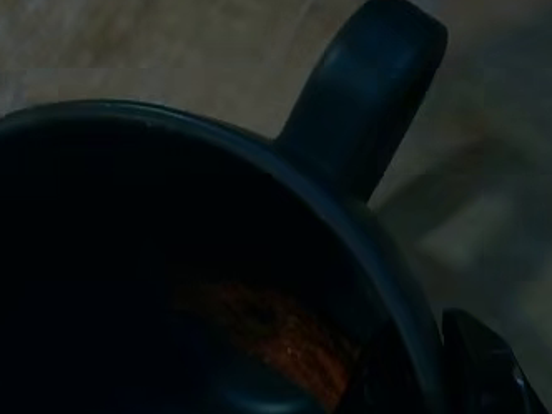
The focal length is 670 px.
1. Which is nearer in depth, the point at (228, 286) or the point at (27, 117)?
the point at (27, 117)
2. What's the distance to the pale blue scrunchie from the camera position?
I can't tell, because I don't see any pale blue scrunchie.
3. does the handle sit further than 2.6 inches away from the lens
yes
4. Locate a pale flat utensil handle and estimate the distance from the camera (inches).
I can't spot any pale flat utensil handle.
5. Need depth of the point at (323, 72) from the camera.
4.0 inches
